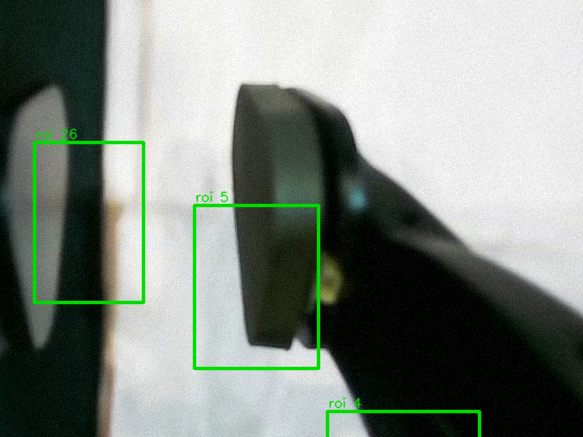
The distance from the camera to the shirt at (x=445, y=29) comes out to 0.183 m.
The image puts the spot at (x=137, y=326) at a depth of 0.194 m.
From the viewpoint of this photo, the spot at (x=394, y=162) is 0.190 m away.
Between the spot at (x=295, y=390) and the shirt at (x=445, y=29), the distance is 0.116 m.
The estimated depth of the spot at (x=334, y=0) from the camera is 0.180 m.
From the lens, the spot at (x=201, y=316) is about 0.194 m away.
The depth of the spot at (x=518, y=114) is 0.189 m.
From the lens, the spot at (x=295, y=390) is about 0.200 m away.
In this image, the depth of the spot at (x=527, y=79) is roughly 0.187 m.
